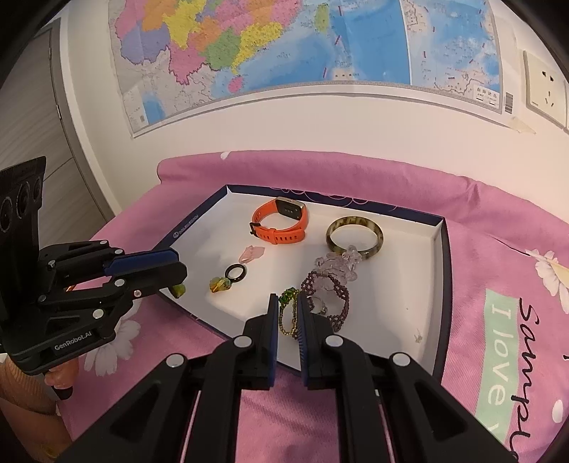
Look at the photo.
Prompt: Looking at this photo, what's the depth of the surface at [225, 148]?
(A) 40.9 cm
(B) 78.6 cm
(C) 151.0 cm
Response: (A) 40.9 cm

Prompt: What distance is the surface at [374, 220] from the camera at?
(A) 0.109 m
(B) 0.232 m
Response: (B) 0.232 m

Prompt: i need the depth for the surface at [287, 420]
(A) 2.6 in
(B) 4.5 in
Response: (B) 4.5 in

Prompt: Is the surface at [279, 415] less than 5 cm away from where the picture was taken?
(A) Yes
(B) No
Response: (B) No

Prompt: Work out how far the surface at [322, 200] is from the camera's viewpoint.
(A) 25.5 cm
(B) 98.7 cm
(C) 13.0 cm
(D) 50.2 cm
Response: (A) 25.5 cm

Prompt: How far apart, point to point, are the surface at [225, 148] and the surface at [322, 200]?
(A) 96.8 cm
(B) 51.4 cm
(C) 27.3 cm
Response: (C) 27.3 cm

